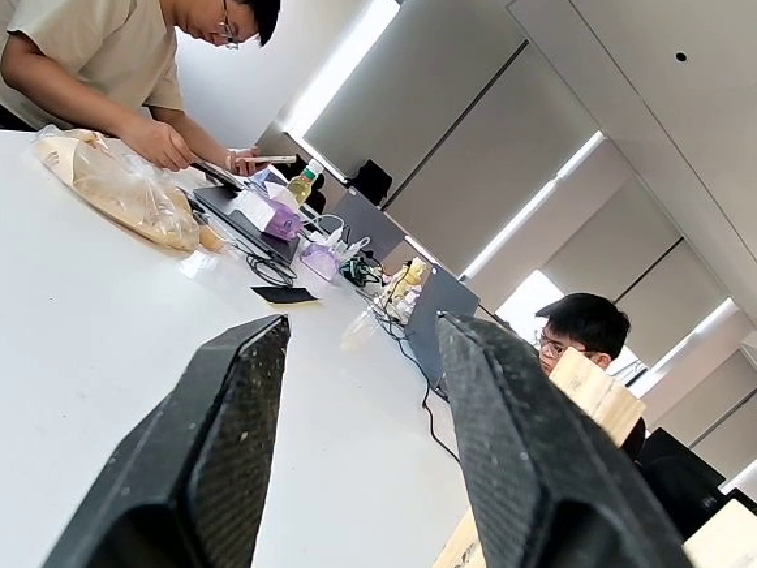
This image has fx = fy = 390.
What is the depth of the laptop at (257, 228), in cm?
81.8
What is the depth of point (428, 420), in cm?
73.0
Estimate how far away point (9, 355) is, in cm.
24.6
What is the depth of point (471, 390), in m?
0.076
